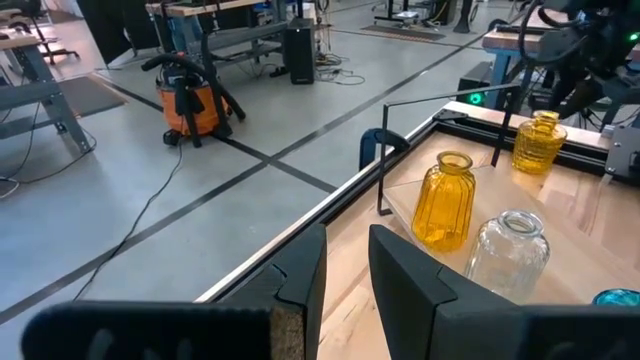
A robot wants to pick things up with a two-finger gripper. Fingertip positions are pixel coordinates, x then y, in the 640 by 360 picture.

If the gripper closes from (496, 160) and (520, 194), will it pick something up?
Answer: No

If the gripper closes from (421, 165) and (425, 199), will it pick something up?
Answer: No

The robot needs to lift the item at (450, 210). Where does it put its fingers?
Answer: [[416, 179], [484, 183]]

